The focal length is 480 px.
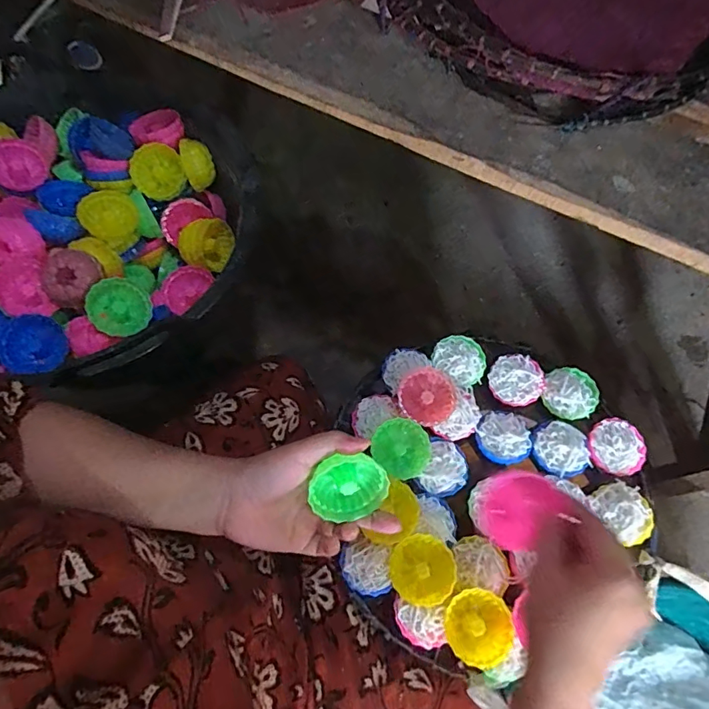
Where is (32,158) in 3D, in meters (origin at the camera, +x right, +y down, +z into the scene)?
(-0.367, -0.223, 0.552)

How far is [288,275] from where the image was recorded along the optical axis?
2.975 ft

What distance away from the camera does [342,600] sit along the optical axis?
513 mm

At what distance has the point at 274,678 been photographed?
42.9 cm

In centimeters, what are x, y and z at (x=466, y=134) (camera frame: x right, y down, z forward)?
(10.8, -21.3, 46.8)

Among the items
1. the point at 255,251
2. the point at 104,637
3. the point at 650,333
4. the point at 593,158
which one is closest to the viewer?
the point at 104,637

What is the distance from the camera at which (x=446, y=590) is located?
1.472 feet

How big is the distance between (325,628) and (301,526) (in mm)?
185

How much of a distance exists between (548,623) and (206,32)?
2.025ft

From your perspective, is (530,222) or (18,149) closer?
(18,149)

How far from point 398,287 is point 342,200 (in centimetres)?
27.3

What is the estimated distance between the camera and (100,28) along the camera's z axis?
1122 mm

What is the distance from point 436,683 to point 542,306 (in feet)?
2.261

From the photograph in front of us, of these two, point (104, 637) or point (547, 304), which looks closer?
point (104, 637)

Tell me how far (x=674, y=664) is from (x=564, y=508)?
1.638 feet

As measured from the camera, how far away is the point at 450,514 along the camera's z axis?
1.637ft

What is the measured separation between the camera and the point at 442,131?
470mm

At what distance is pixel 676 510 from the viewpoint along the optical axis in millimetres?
798

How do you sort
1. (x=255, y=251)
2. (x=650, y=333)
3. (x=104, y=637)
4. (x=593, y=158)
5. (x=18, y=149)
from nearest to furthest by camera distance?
(x=104, y=637), (x=593, y=158), (x=18, y=149), (x=650, y=333), (x=255, y=251)

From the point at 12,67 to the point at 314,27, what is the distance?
38.1 centimetres

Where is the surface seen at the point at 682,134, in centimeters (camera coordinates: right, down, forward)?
(32.8, -22.1, 48.5)

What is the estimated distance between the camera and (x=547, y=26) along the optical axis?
50.5cm
